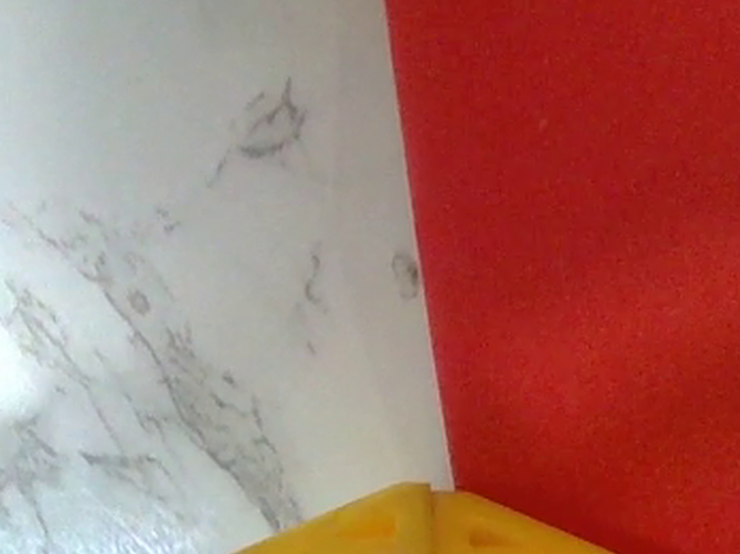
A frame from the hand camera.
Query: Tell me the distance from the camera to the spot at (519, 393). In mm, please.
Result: 84
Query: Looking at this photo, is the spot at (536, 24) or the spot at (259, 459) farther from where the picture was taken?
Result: spot at (259, 459)
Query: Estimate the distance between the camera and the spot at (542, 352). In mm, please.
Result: 81
